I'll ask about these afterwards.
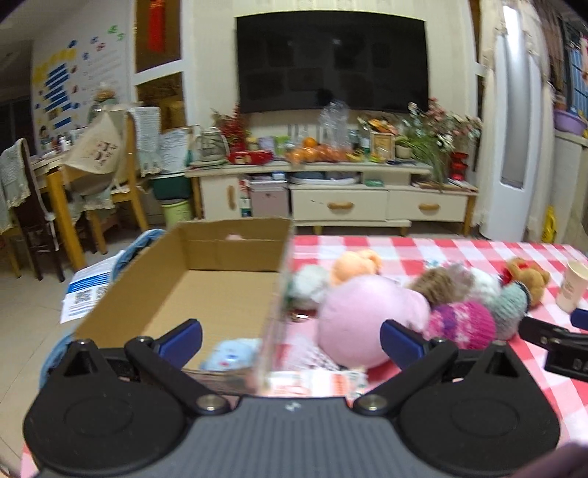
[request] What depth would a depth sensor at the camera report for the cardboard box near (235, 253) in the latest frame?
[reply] Roughly 44.3 centimetres.
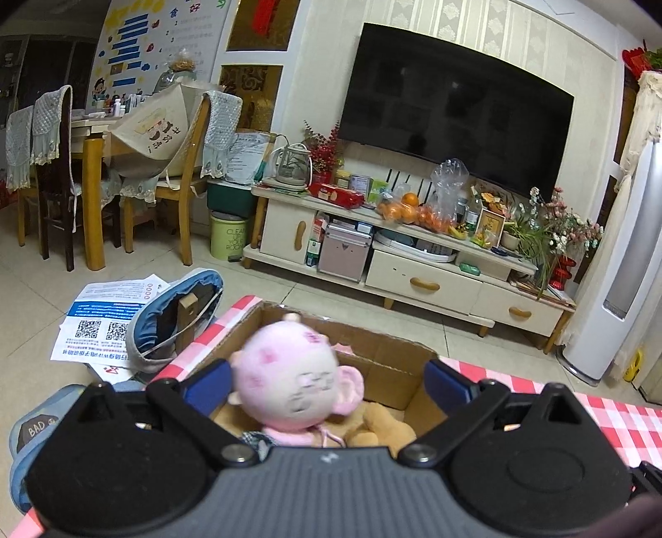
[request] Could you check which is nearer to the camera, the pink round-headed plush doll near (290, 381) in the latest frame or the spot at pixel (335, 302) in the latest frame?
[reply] Going with the pink round-headed plush doll near (290, 381) in the latest frame.
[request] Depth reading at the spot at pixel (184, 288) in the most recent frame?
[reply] It's roughly 45.6 centimetres from the lens.
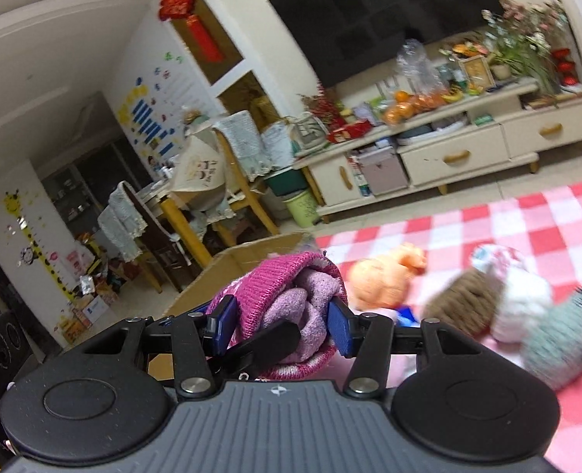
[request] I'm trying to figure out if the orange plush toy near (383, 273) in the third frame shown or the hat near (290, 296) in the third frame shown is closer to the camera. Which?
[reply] It's the hat.
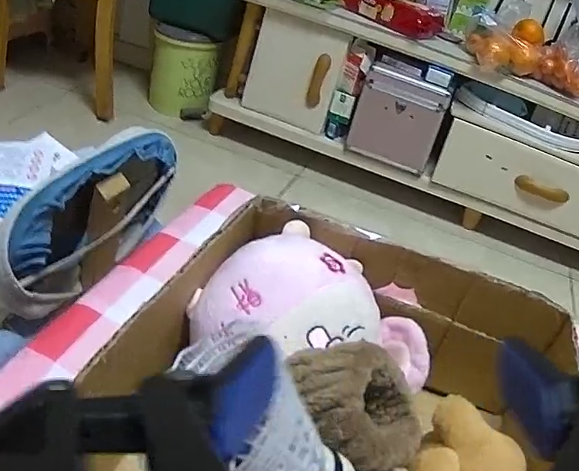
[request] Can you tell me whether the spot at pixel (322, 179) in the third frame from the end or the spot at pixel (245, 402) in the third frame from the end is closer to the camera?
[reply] Pretty sure it's the spot at pixel (245, 402) in the third frame from the end.
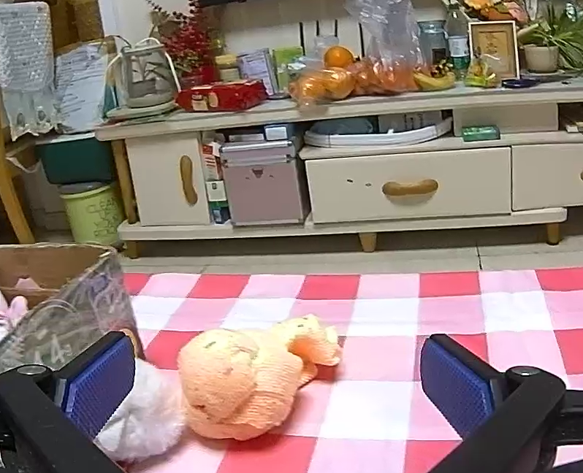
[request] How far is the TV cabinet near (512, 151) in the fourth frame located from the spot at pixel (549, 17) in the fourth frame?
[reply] Estimated: 41.7 centimetres.
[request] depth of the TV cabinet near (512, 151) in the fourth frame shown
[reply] The depth is 120.9 centimetres.
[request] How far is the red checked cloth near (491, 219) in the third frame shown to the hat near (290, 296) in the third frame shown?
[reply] The distance is about 35.2 centimetres.
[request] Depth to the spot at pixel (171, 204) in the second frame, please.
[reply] About 159.3 centimetres.
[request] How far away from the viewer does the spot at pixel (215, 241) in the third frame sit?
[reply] Maybe 193.8 centimetres.
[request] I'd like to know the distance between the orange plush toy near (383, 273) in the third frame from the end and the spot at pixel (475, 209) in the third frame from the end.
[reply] I'd say 20.6 centimetres.
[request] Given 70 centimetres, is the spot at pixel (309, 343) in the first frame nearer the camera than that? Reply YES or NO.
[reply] YES
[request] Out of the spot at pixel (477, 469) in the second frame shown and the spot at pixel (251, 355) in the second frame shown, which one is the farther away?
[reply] The spot at pixel (251, 355) in the second frame shown is the farther one.
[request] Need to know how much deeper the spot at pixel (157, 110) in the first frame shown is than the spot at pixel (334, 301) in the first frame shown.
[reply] Something like 105.7 centimetres.
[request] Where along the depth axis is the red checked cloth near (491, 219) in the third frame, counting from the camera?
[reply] 33.4 centimetres.
